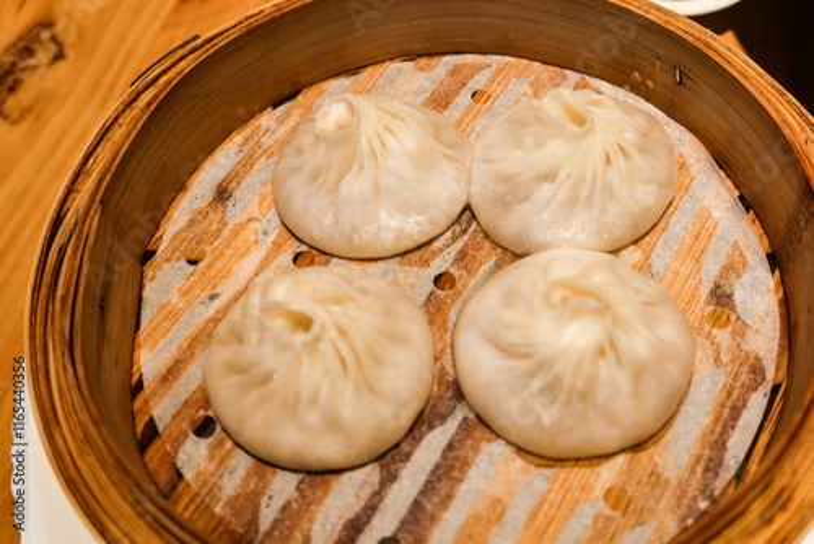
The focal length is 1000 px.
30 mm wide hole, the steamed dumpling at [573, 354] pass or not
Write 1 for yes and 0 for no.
0

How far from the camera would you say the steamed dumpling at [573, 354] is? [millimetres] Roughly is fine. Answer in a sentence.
The depth of the steamed dumpling at [573, 354] is 238 mm.

